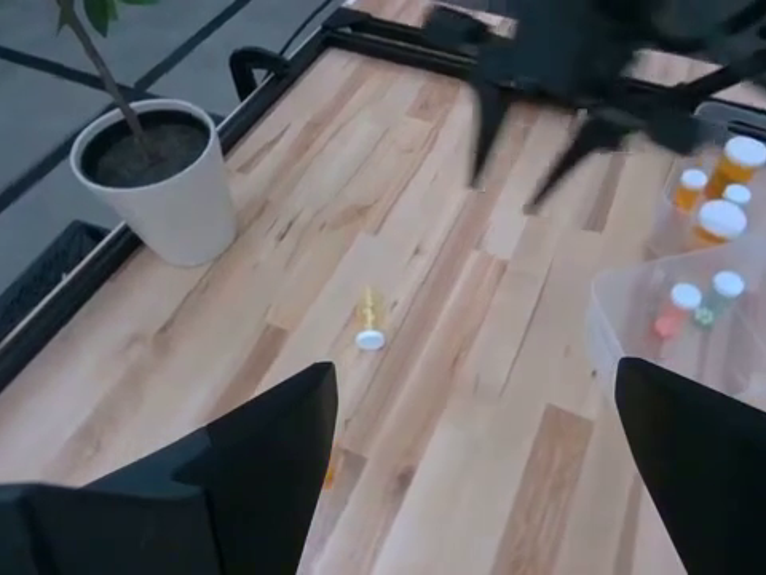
Q: Depth estimate for the bottle near (720, 221), please.
[A] 100.7 cm [B] 52.4 cm
A: B
Q: What's the grasp width for the bottle near (720, 221)?
[A] 8.3 cm [B] 5.0 cm
A: B
Q: The white cap near (746, 150) from the bottle near (720, 221), distance?
[A] 18.3 cm [B] 27.0 cm [C] 12.4 cm
A: C
